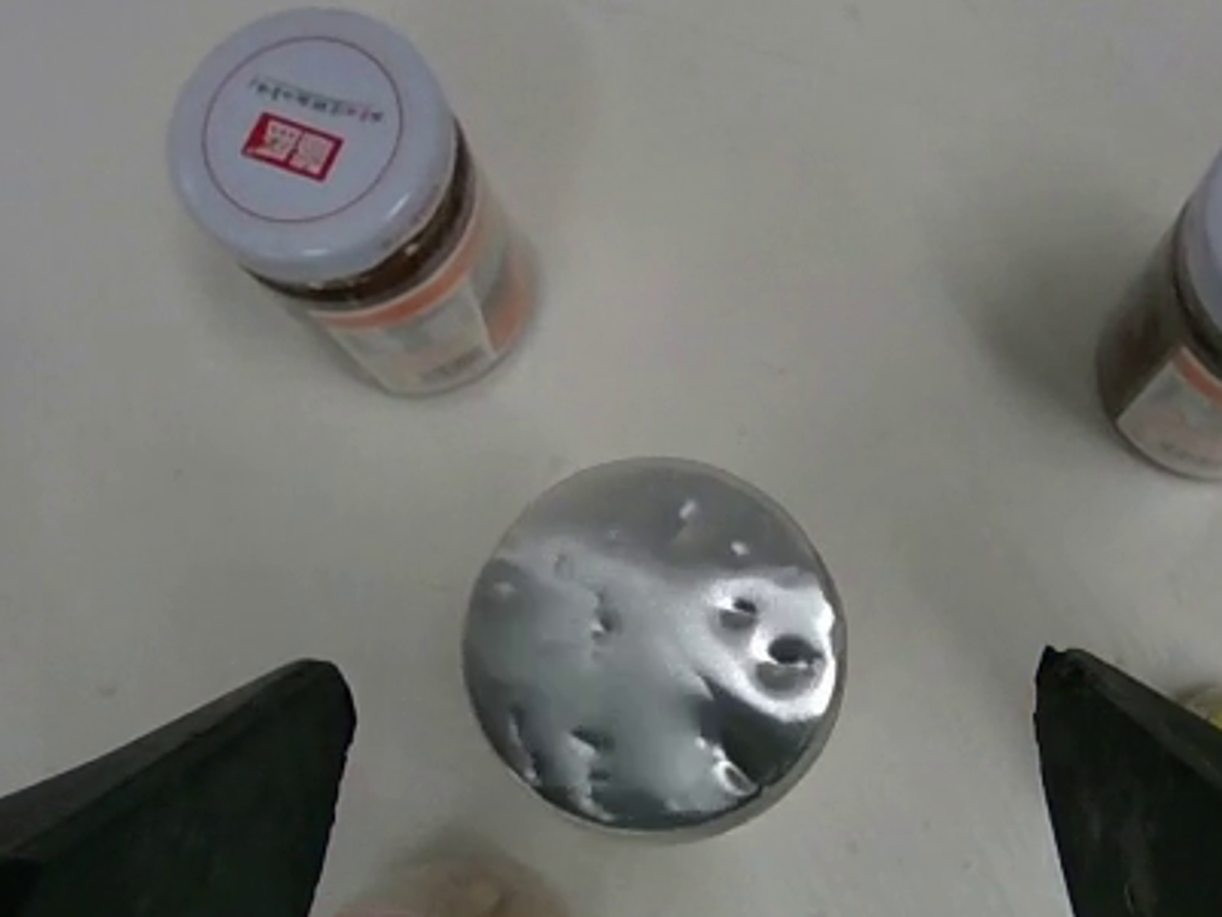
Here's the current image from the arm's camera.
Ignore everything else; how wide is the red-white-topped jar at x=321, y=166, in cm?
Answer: That'd be about 5.5cm.
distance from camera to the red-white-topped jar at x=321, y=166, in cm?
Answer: The camera is 25.7cm from the red-white-topped jar at x=321, y=166.
